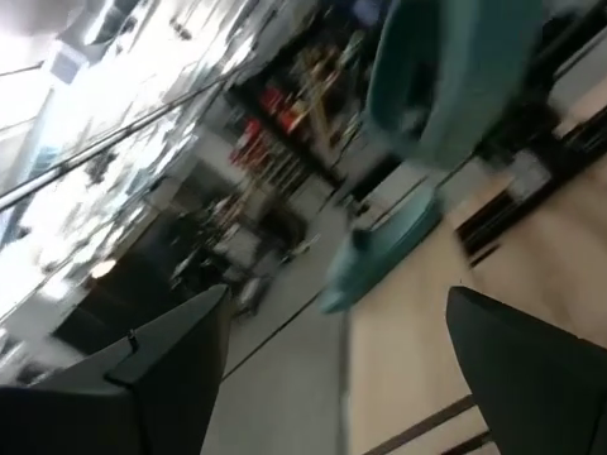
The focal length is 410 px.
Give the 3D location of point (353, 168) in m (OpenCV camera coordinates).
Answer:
(0.140, -0.165, 1.158)

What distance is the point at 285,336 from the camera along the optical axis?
3.502 meters

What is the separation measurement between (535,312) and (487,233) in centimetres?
19.9

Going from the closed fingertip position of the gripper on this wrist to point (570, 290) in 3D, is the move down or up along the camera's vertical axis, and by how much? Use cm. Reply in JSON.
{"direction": "down", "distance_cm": 6.0}

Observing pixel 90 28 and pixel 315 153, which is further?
pixel 90 28

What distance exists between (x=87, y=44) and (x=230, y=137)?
2015mm

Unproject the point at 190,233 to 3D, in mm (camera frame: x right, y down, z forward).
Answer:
(-1321, 67, 4776)

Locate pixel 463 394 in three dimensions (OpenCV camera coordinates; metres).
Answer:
(0.145, 0.152, 0.369)

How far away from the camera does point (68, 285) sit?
4.817 meters

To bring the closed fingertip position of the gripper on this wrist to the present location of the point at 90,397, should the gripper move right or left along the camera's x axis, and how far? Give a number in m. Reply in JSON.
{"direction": "left", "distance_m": 0.035}

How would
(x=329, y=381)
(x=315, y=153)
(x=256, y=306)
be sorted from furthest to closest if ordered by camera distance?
(x=256, y=306), (x=329, y=381), (x=315, y=153)

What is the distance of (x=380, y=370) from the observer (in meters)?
0.489

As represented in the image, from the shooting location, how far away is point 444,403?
38.0 centimetres

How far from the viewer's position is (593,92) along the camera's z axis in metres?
0.710

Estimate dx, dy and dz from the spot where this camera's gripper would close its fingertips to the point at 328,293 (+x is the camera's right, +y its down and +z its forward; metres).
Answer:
(0.029, 0.086, 0.548)

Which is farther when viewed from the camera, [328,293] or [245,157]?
[245,157]

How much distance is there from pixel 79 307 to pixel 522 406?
214.61 inches

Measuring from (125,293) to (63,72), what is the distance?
246.0 centimetres

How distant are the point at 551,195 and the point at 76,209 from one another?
17.066 feet

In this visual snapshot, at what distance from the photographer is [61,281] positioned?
189.00 inches

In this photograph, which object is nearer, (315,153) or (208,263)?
(315,153)

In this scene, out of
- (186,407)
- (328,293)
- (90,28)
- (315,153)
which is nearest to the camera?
(186,407)

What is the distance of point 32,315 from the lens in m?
4.712

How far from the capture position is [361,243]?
25.32 inches

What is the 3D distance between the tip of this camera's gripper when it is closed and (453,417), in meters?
0.320

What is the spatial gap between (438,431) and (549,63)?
0.801 meters

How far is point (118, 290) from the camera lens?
4.732m
